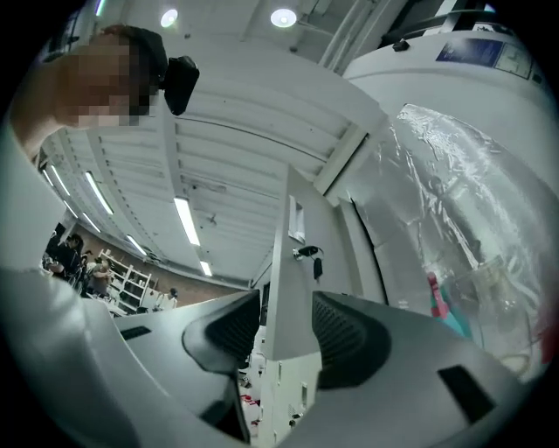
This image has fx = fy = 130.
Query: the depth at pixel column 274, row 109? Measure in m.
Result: 1.048 metres
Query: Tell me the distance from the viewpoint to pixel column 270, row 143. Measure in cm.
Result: 133.3 centimetres
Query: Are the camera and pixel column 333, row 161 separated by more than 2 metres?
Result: No
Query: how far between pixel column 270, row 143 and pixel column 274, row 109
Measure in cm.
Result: 36.6 centimetres
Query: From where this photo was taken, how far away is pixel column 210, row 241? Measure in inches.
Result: 120.1 inches
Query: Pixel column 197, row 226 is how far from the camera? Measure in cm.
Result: 259.4 centimetres
